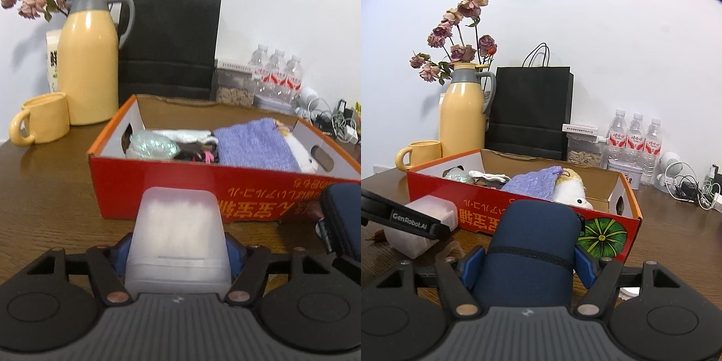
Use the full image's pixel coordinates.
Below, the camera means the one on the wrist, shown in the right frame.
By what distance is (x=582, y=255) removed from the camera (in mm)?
115

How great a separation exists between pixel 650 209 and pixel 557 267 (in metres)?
0.40

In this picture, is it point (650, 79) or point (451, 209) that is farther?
point (650, 79)

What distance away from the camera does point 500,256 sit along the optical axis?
117mm

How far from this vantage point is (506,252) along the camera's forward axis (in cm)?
12.0

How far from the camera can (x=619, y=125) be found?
0.63 m

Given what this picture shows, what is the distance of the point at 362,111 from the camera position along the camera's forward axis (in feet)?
3.22

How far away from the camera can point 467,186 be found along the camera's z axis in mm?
238

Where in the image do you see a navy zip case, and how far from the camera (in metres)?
(534,250), 0.120 metres

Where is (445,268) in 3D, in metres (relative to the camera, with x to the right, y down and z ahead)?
(-0.043, 0.039, 0.079)

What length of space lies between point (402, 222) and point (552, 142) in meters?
0.52

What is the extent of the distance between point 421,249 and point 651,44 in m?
0.84

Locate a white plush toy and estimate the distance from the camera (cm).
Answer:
(572, 191), 29.3 cm

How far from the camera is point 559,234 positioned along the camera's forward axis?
0.437ft

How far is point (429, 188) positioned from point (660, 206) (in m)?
0.50

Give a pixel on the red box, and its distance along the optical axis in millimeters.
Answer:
(478,200), 240 millimeters

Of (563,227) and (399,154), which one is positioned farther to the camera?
(399,154)

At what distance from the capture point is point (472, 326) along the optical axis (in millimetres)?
43

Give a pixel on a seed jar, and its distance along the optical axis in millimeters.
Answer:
(583, 150), 589 millimeters

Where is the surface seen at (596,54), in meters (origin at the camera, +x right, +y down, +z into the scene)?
(0.194, -0.441, 0.606)

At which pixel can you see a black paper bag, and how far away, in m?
(531, 108), 0.612 m

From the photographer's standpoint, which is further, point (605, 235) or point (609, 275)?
point (605, 235)
